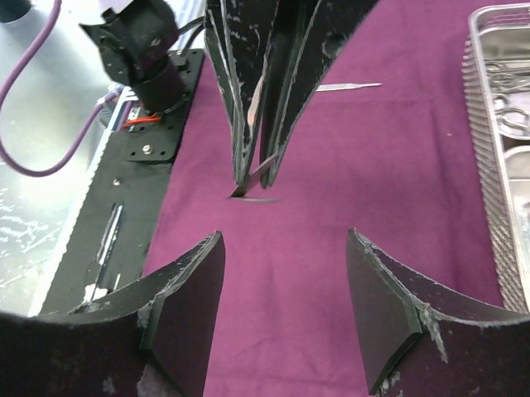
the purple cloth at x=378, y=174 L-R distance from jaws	Right 98 mm.
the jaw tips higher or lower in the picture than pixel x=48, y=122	Lower.
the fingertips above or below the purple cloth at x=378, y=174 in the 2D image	Below.
